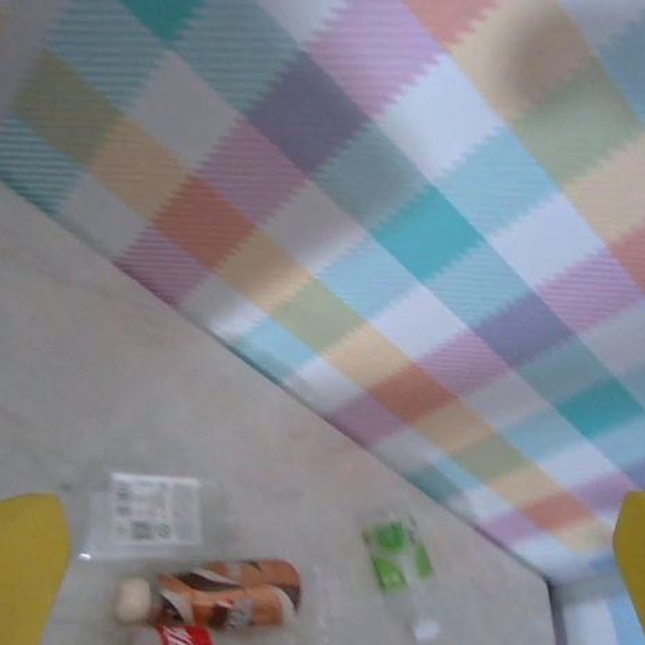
> Suppose the white cap seen at (135, 595) and a cup placed at the exact middle of the image trade positions. Which way does the white cap seen at (135, 595) travel, right or left?
right
> If the two vertical halves of the frame changed places, would the white cap seen at (135, 595) be found to the right of the centre line?
yes
